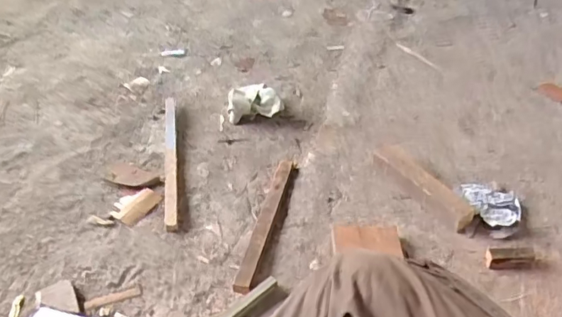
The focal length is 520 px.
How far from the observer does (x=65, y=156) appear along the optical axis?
1215mm

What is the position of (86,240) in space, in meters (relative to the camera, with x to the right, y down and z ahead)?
(-0.385, 0.162, 1.022)

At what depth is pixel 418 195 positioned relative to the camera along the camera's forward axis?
106.5cm

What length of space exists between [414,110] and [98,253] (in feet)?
2.705

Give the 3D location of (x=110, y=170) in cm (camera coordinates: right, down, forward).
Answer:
(-38.7, 2.8, 117.5)

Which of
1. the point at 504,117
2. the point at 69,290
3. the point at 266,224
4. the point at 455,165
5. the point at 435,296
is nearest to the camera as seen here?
the point at 435,296

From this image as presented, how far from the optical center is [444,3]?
1.809 metres

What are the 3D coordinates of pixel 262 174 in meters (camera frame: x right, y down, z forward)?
(-0.042, 0.036, 1.176)

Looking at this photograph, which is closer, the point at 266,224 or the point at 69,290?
the point at 69,290

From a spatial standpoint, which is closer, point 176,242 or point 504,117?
point 176,242

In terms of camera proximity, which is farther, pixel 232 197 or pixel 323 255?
pixel 232 197

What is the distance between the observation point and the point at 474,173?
1144 mm

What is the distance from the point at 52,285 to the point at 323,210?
524mm

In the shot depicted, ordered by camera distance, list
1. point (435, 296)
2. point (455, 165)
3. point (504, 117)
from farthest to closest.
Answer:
point (504, 117) > point (455, 165) > point (435, 296)

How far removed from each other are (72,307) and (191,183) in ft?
1.184

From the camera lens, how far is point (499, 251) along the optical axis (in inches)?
36.58

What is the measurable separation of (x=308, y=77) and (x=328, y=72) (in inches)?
2.87

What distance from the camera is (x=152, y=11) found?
181.2 cm

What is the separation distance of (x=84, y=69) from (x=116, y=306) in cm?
85.1

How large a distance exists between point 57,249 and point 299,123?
2.012ft

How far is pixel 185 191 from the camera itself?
1121 millimetres

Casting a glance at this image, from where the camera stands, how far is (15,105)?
1.395m

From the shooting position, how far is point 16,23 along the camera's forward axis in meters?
1.774
